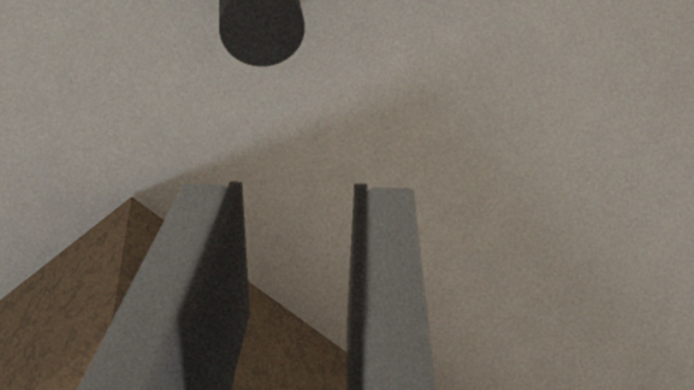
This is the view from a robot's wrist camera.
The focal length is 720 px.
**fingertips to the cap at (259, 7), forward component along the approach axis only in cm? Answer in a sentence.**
The forward distance from the fingertips along the approach axis to the cap at (259, 7) is 3.3cm.

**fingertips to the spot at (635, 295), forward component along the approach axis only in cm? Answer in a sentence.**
The forward distance from the fingertips along the approach axis to the spot at (635, 295) is 9.4cm.

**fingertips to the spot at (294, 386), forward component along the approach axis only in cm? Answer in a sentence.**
The forward distance from the fingertips along the approach axis to the spot at (294, 386) is 4.6cm.

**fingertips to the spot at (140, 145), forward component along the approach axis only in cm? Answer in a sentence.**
The forward distance from the fingertips along the approach axis to the spot at (140, 145) is 5.6cm.

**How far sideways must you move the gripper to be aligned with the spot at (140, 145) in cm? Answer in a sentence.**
The side-to-side move that centers the gripper on the spot at (140, 145) is 4.2cm left.

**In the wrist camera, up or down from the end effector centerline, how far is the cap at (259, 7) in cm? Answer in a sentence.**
Looking through the wrist camera, the vertical separation between the gripper's forward line and the cap at (259, 7) is 3.0cm up.

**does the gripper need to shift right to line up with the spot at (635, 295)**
Yes.

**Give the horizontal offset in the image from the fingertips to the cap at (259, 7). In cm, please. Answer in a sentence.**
The lateral move that lines the hand up with the cap at (259, 7) is 0.9cm left.

